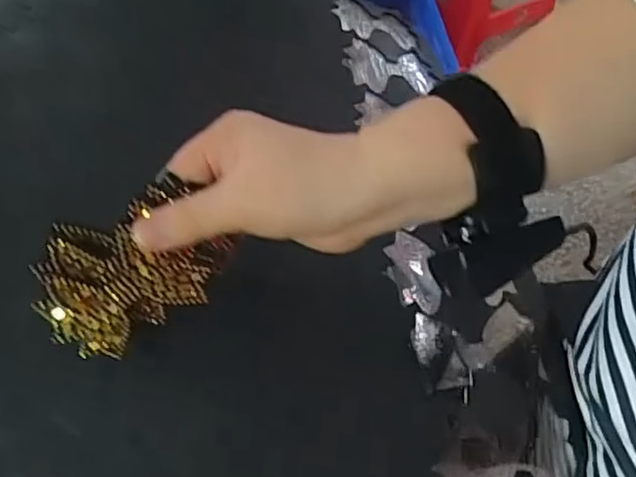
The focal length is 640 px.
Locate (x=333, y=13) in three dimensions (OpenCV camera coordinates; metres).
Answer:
(0.013, -0.188, 0.535)

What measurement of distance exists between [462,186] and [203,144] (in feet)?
0.407

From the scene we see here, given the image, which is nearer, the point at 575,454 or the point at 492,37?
the point at 575,454

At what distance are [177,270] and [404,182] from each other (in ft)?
0.394

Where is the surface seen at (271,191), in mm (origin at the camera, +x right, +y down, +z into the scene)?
(-21, -21, 290)

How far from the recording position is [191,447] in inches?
13.32

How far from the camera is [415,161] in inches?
11.52

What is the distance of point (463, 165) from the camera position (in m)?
0.296

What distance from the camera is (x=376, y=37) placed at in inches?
20.96

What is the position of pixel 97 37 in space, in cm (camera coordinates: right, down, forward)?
(-18.0, -16.4, 52.3)

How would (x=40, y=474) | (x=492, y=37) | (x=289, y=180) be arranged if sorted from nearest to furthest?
(x=289, y=180) < (x=40, y=474) < (x=492, y=37)

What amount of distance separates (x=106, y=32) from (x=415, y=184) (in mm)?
340

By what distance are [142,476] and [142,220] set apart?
13.2 cm

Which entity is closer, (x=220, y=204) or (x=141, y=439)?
(x=220, y=204)

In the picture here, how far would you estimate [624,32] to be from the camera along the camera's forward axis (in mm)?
319

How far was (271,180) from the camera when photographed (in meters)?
0.289

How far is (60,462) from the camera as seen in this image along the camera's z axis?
0.324 meters

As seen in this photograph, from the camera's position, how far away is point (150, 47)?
51.8 cm

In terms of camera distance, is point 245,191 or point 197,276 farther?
point 197,276

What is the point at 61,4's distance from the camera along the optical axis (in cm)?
51.8

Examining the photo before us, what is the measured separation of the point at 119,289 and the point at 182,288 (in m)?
0.031

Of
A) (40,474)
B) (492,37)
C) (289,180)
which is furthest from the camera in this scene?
(492,37)

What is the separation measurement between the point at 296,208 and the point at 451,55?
1239 millimetres
